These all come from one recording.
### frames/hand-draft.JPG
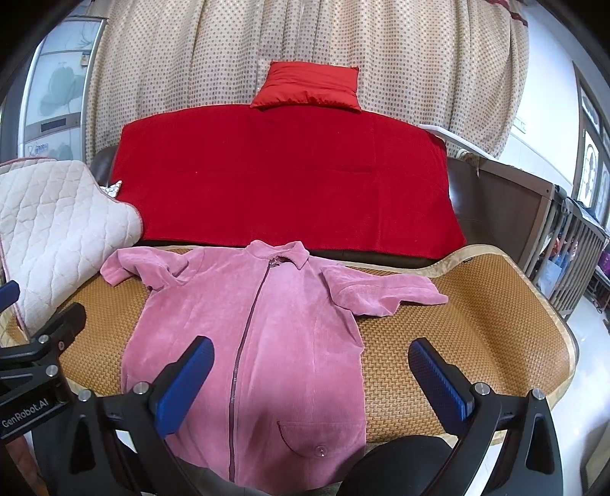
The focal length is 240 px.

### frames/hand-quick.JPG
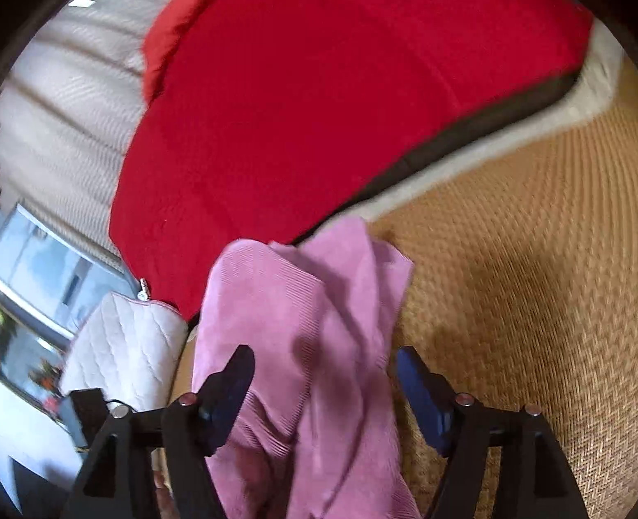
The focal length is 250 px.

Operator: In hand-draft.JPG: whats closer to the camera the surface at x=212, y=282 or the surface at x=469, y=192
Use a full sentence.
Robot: Looking at the surface at x=212, y=282 and the surface at x=469, y=192, what sits nearer the lens is the surface at x=212, y=282.
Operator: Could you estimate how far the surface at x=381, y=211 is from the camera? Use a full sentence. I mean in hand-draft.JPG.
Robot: From the lens, the surface at x=381, y=211 is about 29.0 in away.
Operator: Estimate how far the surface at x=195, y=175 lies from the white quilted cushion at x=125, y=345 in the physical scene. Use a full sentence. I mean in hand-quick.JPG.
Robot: In the real scene, the white quilted cushion at x=125, y=345 and the surface at x=195, y=175 are separated by 28.4 in, point to point.
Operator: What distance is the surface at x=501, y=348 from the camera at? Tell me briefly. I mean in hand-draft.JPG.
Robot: The depth at the surface at x=501, y=348 is 16.0 in.
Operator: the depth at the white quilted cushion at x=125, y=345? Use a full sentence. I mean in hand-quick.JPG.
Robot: From the lens, the white quilted cushion at x=125, y=345 is about 28.4 in away.
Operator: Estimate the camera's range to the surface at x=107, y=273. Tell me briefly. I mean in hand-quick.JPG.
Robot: The surface at x=107, y=273 sits 45.8 in from the camera.
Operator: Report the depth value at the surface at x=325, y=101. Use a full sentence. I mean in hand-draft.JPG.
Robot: The camera is separated from the surface at x=325, y=101 by 28.7 in.
